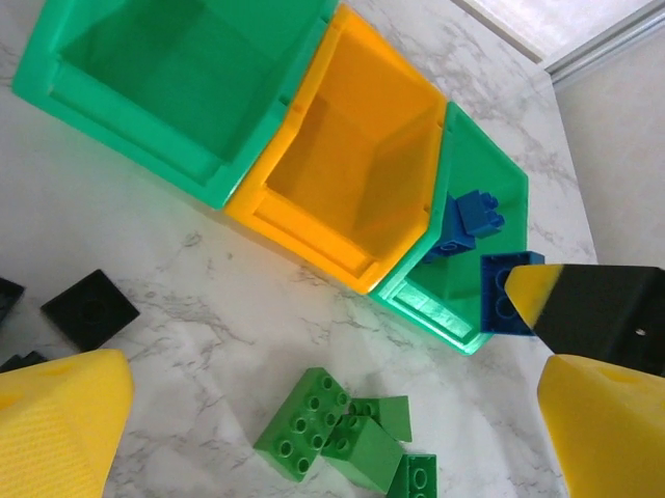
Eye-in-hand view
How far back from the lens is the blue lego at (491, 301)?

24.8 centimetres.

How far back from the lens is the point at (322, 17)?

28.2 centimetres.

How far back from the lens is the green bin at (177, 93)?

28.5 centimetres.

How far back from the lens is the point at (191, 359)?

24.4 centimetres.

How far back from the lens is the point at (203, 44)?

30.9 centimetres.

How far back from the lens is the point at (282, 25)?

31.8 centimetres.

